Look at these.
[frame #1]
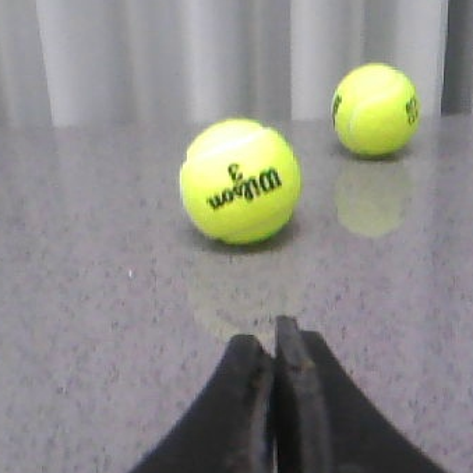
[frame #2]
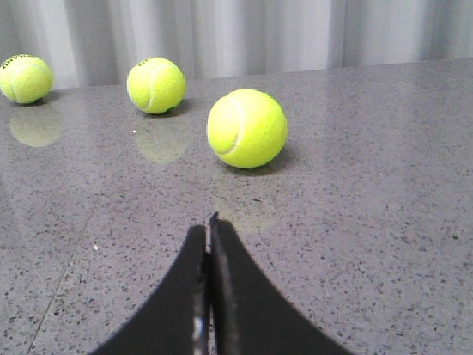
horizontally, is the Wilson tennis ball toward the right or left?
left
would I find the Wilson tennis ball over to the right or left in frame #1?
right
